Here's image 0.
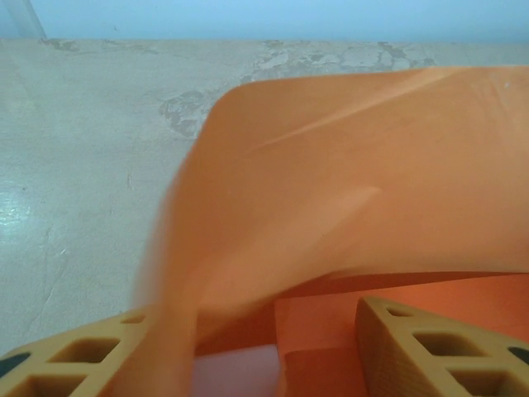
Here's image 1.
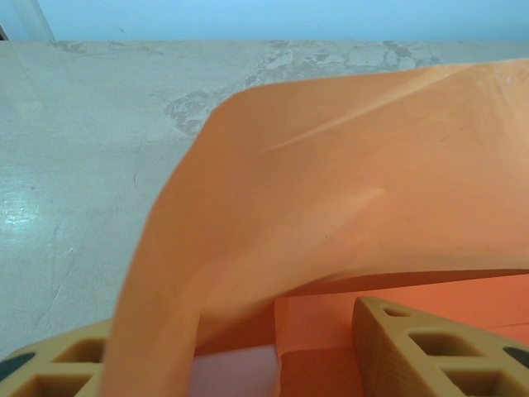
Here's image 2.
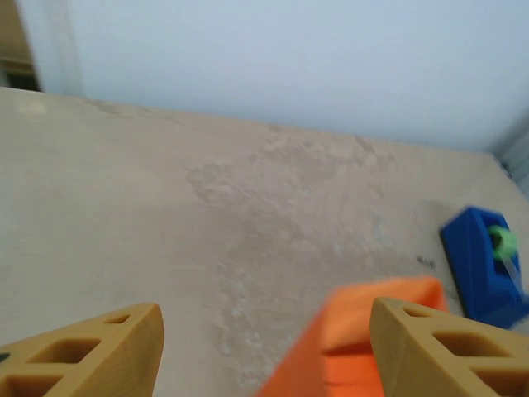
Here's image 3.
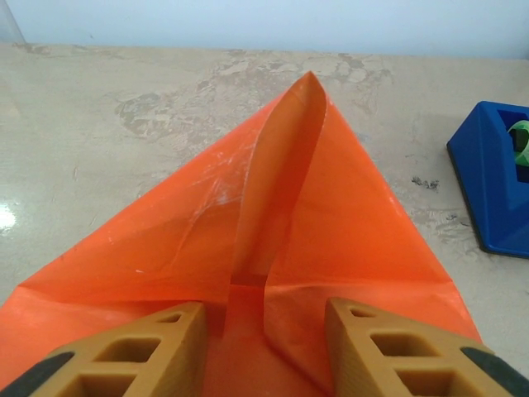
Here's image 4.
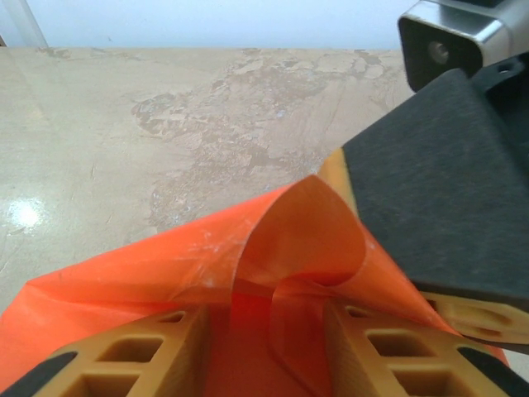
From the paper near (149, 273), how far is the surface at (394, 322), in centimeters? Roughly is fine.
6 centimeters
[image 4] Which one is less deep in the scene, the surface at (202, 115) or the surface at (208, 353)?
the surface at (208, 353)
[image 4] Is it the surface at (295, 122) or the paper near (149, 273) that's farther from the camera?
the surface at (295, 122)
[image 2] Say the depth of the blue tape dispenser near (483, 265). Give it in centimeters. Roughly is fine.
41 centimeters
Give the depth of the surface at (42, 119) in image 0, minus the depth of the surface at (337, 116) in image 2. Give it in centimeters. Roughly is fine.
-31 centimeters
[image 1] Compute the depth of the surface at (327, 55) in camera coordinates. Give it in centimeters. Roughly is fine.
45 centimeters
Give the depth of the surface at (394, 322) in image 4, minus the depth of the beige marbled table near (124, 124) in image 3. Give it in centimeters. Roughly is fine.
-29 centimeters
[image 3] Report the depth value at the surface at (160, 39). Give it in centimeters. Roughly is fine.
51 centimeters
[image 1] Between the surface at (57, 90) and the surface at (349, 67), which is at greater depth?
the surface at (349, 67)
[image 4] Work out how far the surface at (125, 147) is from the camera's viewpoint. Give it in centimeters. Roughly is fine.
35 centimeters
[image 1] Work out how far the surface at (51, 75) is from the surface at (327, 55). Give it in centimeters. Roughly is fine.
35 centimeters
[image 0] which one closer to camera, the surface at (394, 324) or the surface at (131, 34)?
the surface at (394, 324)
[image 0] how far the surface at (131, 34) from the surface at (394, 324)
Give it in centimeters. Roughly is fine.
53 centimeters
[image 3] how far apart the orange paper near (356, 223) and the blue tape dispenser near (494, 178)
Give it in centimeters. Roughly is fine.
28 centimeters
